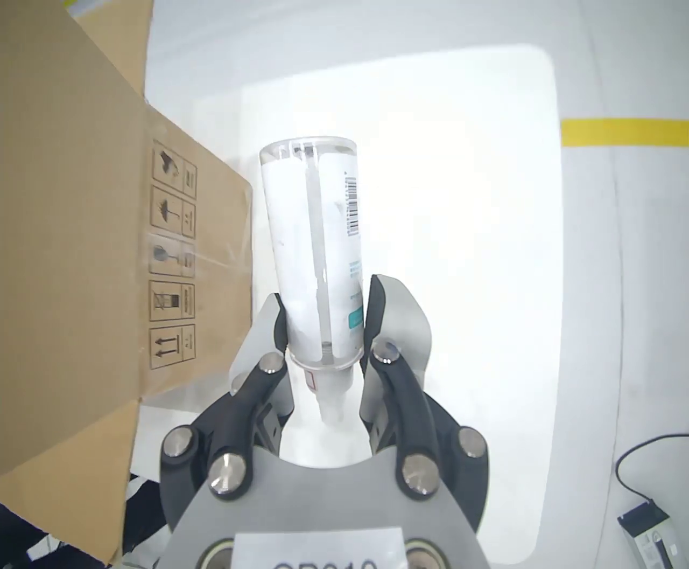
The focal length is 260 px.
the white label @ (315, 243) camera range:
94 millimetres
depth to the spot at pixel (394, 363):
84 millimetres
the spot at pixel (574, 194) camera range:
261 millimetres
